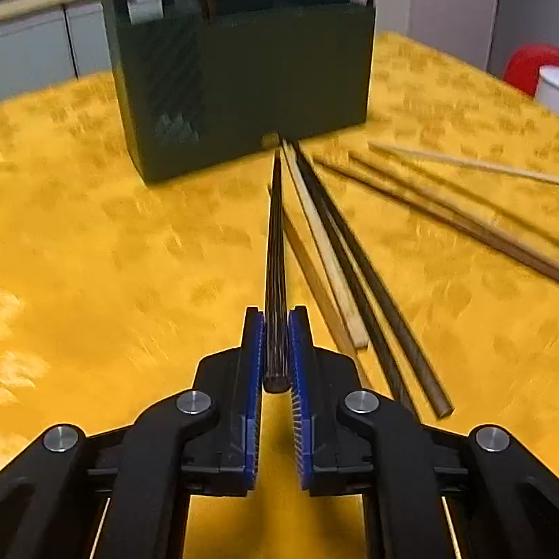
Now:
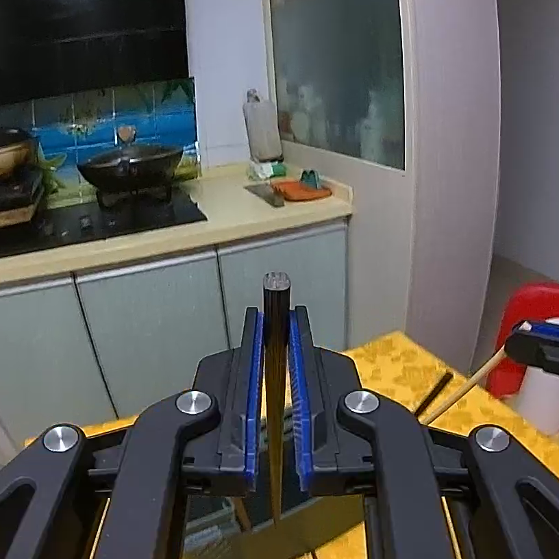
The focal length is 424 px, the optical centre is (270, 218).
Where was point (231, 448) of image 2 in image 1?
on the gripper
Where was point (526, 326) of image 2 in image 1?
moved
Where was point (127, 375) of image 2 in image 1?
hidden
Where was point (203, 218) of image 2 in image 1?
out of view
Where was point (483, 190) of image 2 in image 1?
out of view
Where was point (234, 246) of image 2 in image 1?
out of view
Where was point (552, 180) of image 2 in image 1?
out of view
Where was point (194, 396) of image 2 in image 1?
on the gripper
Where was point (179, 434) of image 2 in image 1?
on the gripper
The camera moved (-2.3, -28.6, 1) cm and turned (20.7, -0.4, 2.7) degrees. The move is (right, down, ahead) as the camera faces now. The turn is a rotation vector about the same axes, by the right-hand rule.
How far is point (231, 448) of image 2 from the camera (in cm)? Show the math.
Same point in image 1: it moves with the camera, so can't triangulate
Estimated depth: about 6.5 cm
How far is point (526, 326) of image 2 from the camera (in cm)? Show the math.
Same point in image 1: it moved, so can't triangulate
Estimated depth: about 18.5 cm
